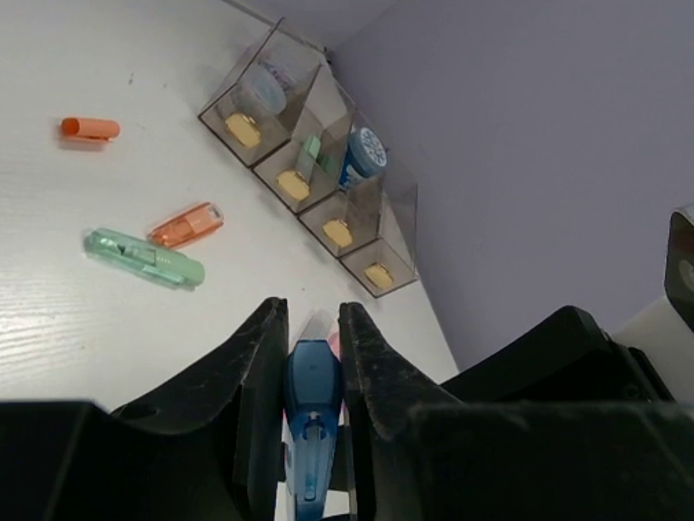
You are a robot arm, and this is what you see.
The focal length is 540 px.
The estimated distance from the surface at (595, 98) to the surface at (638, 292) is 27 centimetres.
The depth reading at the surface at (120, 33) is 51 centimetres.
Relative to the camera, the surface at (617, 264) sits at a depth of 74 centimetres.
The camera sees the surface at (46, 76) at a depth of 41 centimetres.
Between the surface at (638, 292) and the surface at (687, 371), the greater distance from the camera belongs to the surface at (638, 292).
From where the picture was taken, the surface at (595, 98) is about 75 centimetres away.
